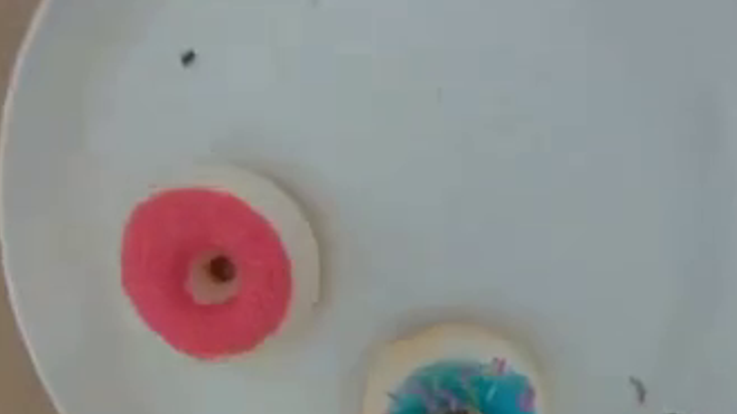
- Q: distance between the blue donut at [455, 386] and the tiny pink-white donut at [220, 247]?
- 2.6 inches
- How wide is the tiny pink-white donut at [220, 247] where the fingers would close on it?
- 1.8 inches
